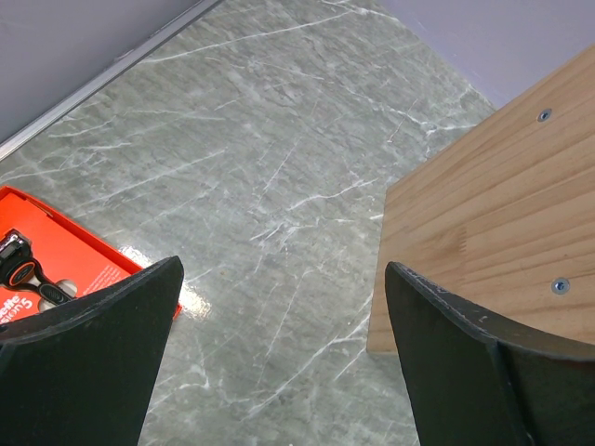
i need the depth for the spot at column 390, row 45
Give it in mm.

about 550 millimeters

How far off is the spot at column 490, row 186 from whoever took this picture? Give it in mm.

about 289 millimeters

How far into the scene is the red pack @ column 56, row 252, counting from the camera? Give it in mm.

about 294 millimeters

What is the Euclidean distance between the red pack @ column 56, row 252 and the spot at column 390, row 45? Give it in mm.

about 518 millimeters

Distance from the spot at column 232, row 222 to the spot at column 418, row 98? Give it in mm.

about 349 millimeters

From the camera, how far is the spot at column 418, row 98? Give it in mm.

about 535 millimeters

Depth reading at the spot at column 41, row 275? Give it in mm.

about 284 millimeters

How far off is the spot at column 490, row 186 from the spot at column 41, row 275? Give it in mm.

about 363 millimeters

